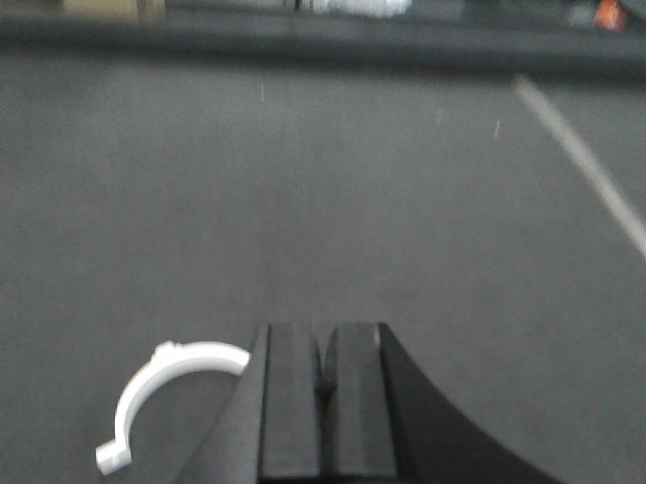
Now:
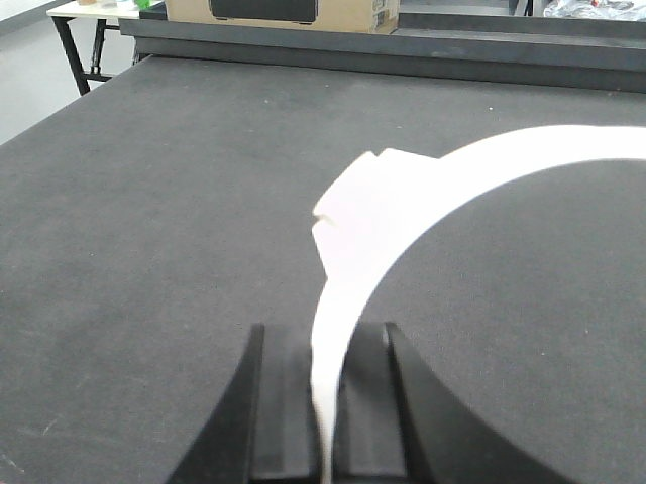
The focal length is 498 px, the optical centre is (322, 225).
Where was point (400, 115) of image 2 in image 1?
[169, 98]
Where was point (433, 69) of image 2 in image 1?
[202, 46]
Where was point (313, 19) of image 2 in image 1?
out of view
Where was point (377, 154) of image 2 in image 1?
hidden
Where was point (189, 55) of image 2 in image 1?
out of view
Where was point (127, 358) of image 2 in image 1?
out of view
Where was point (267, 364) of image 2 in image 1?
on the gripper
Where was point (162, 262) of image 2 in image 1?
out of view
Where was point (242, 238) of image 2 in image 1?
out of view
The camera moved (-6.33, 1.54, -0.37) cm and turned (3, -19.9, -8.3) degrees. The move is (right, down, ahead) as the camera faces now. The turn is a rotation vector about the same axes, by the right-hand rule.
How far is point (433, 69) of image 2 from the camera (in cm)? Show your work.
Same point in image 1: (202, 46)
Lens distortion: small
Without the rotation = (202, 46) rotated by (-3, 19.9, 8.3) degrees = (402, 75)
Disparity in x = 402 - 433 = -31 px
Pixels from centre = 402 - 322 = 80 px
Depth = (focal length · move right - pixels from centre · move ahead) / disparity = (498 · (-6.33) - 80 · (-0.37)) / (-31) = (-3152.34 - (-29.6)) / (-31) = -3122.74 / (-31) = 100.7 cm
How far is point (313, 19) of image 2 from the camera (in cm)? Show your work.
Same point in image 1: out of view, so can't triangulate
Depth by eye ≈ 106.5 cm
